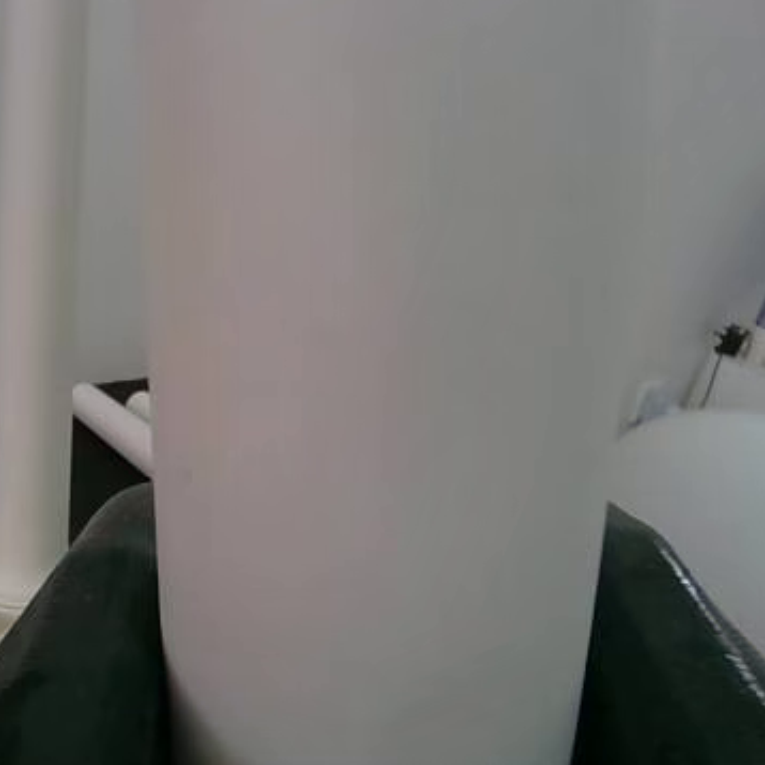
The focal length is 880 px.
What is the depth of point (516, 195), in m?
0.05
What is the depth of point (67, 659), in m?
0.06
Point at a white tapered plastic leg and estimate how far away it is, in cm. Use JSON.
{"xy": [396, 127], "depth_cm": 5.3}
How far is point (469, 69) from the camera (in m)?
0.05
